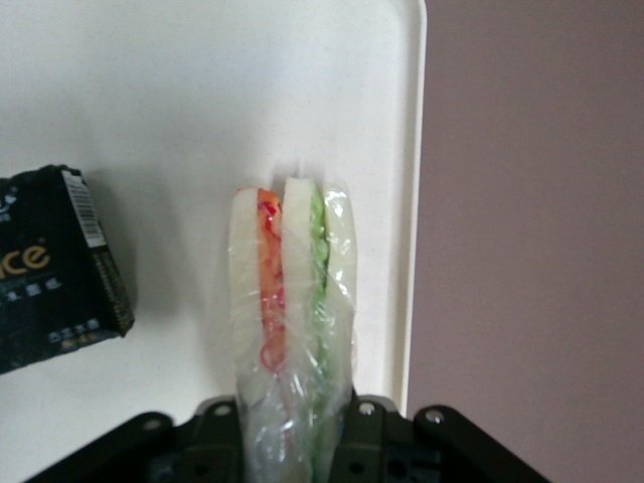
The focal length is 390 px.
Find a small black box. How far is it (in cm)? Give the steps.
Position in the image: (63, 299)
Edge pixels: (14, 176), (69, 352)
Span in the image = sqrt((69 - 14)^2 + (352 - 176)^2) = 184 px
True span ≈ 7.1 cm
Distance = focal length * true span / span in the image = 390 * 7.1 / 184 = 15.0 cm
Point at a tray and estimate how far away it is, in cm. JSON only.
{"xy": [179, 103], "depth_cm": 18.3}
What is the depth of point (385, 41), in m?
0.20
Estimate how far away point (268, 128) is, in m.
0.19
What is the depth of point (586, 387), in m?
0.25
